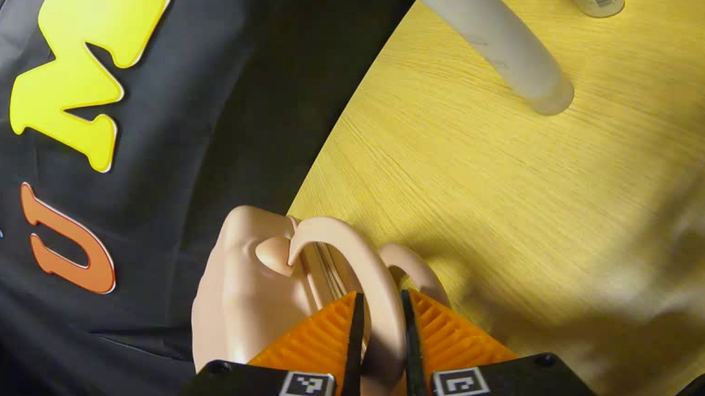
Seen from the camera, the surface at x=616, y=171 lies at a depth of 12.6 cm.
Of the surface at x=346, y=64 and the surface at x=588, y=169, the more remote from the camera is the surface at x=346, y=64.
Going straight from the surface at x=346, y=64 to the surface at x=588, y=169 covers 35.6 cm.
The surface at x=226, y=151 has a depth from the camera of 40.3 cm.
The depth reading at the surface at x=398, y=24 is 36.4 cm.
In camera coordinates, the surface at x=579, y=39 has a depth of 15.4 cm.
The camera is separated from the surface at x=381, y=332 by 10.1 cm.
